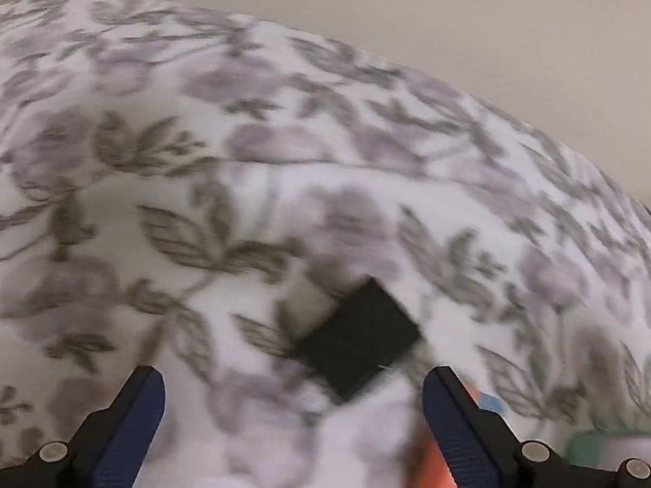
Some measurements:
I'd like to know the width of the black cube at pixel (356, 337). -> 3.6 centimeters.
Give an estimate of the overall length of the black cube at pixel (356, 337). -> 5.3 centimeters.
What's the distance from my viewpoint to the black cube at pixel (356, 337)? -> 17.9 centimeters.
